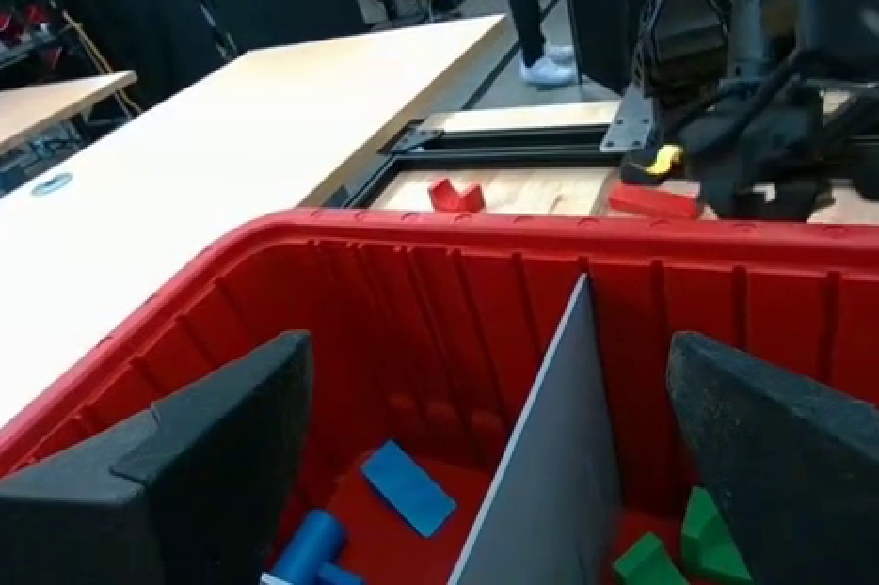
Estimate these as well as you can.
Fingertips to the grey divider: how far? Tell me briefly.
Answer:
Around 6.2 inches, I'd say.
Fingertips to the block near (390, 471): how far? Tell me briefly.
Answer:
Around 13.1 inches, I'd say.
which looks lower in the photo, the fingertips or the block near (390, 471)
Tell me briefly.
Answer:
In the photo, the block near (390, 471) appears lower than the fingertips.
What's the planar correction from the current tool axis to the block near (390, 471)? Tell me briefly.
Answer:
Shift 1.7 inches left and 8.9 inches down.
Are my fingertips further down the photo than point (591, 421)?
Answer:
No.
